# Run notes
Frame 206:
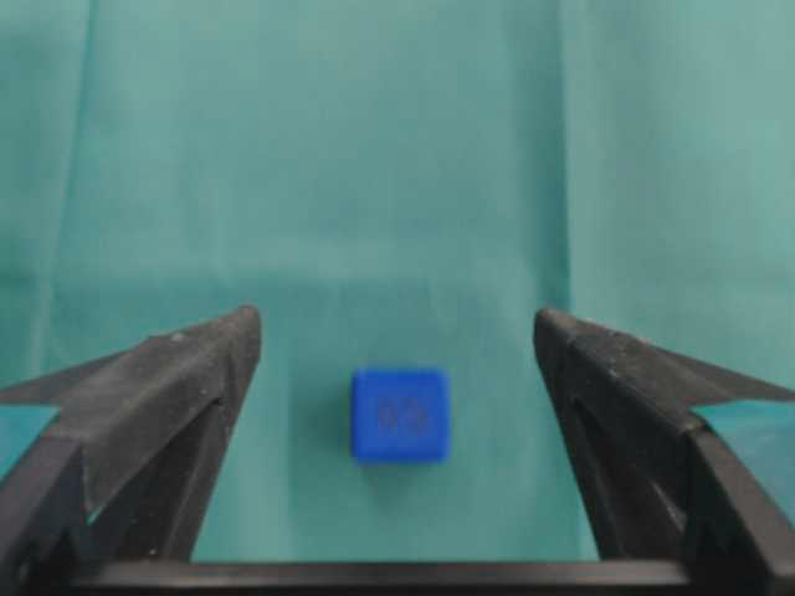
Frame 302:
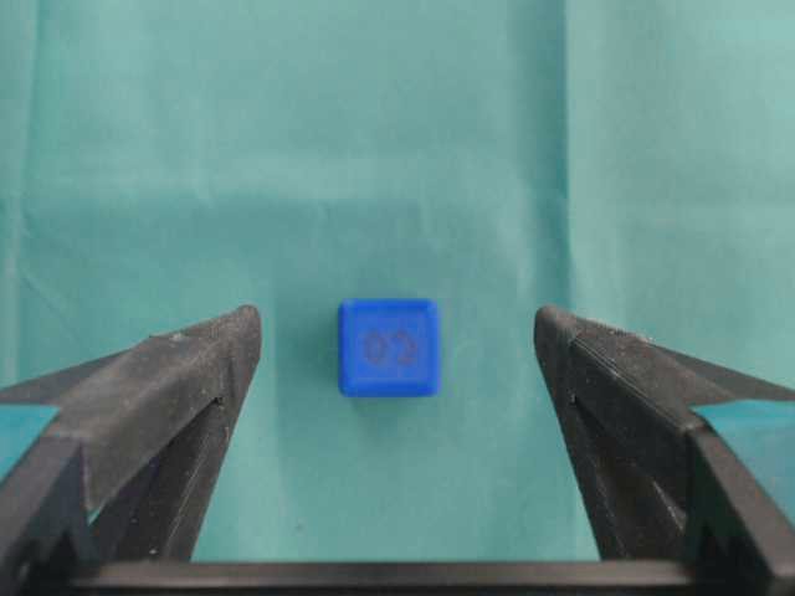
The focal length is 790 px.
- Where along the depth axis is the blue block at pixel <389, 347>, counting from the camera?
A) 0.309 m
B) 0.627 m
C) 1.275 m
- A
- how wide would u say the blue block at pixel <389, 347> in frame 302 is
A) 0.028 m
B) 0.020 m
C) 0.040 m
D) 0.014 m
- C
